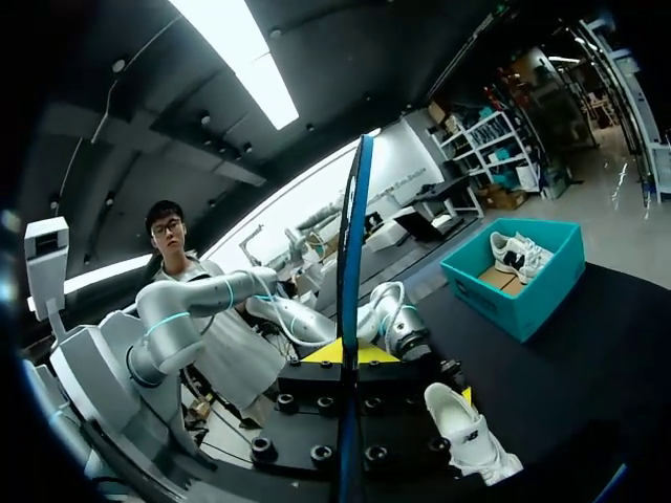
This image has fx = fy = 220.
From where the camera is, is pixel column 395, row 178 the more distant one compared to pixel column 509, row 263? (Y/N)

Y

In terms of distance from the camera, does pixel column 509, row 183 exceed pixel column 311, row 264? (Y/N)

N

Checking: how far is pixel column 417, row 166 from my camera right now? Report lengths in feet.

14.4 feet

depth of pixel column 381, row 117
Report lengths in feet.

13.9 feet

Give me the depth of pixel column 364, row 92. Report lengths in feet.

12.4 feet

